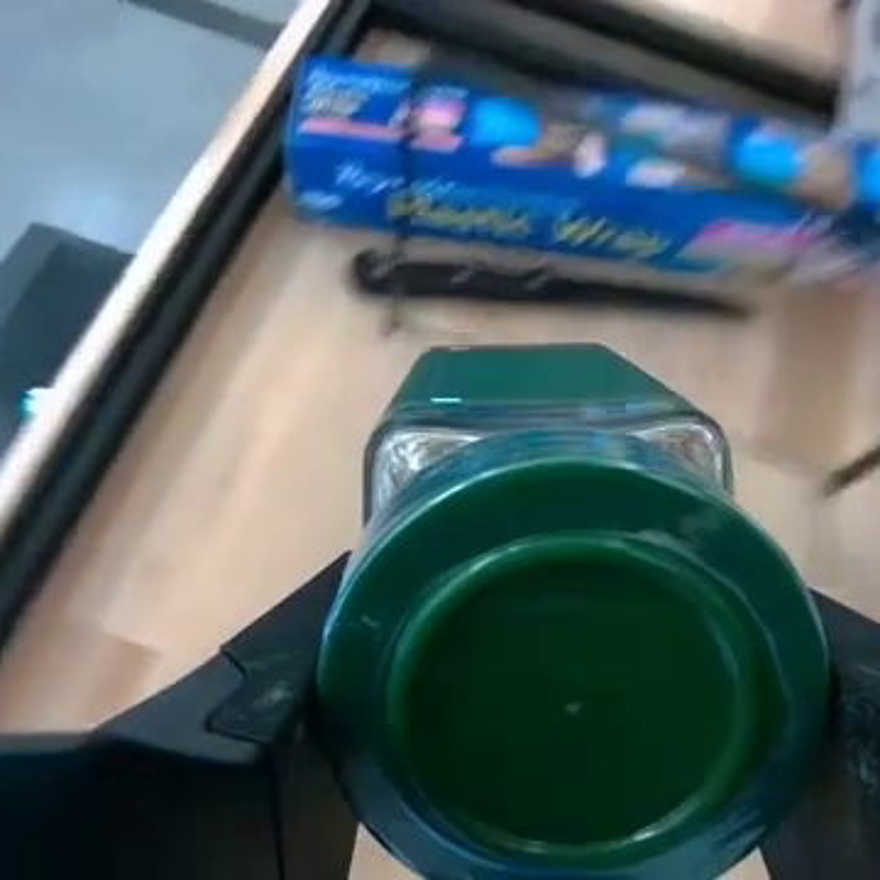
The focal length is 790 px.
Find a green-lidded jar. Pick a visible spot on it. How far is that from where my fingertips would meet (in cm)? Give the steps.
Where the fingertips would meet: at (547, 585), depth ≈ 11.0 cm
Green-lidded jar: at (575, 663), depth ≈ 6.9 cm
Forward = object depth - fingertip depth = 6.9 - 11.0 = -4.1 cm
Right of the fingertips ≈ -0.1 cm
Down from the fingertips ≈ 0.0 cm
Distance = sqrt(forward^2 + right^2 + down^2) = sqrt((-4.1)^2 + (-0.1)^2 + 0.0^2) = 4.1 cm
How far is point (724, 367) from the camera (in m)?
0.406
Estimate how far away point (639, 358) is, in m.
0.400
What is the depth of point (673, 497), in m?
0.068
